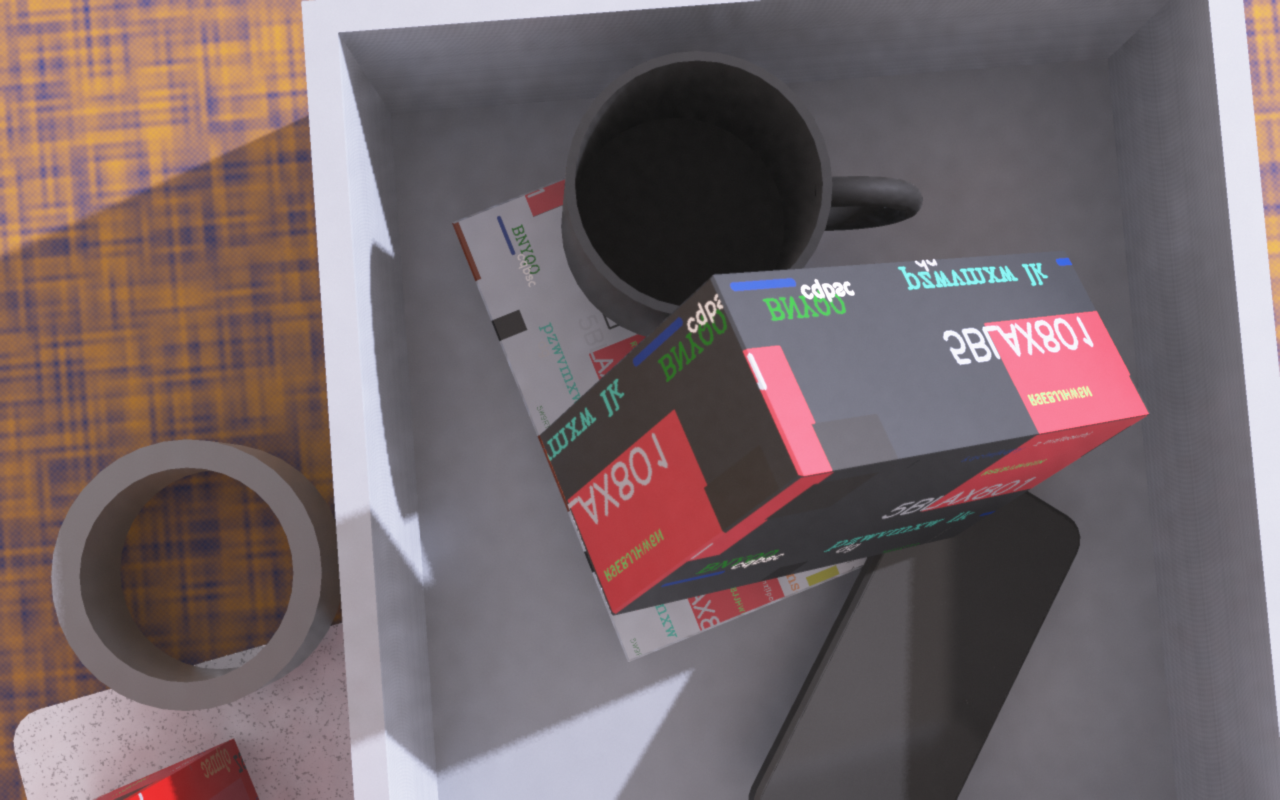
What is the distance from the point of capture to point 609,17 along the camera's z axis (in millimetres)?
561

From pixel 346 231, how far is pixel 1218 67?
0.927ft

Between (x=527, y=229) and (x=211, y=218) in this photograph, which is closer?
(x=527, y=229)

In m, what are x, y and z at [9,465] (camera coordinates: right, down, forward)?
(-0.243, 0.025, 0.668)

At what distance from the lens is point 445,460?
0.663 meters

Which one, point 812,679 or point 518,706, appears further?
point 518,706

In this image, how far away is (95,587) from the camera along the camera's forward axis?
633mm

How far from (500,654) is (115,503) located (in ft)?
0.500

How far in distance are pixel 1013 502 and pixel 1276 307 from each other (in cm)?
13.8

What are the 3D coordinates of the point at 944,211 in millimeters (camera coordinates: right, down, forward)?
(117, -73, 668)

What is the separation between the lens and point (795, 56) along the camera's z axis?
0.630 m

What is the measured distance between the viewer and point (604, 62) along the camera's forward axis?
61.8 centimetres

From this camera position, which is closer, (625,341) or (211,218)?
(625,341)

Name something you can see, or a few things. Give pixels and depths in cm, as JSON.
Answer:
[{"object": "mug", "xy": [703, 185], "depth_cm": 62.5}]

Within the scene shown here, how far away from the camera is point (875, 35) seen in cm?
60.9

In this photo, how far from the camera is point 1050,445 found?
53.2 cm

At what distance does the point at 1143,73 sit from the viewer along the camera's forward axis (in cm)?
62.8

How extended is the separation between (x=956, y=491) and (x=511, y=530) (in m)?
0.192
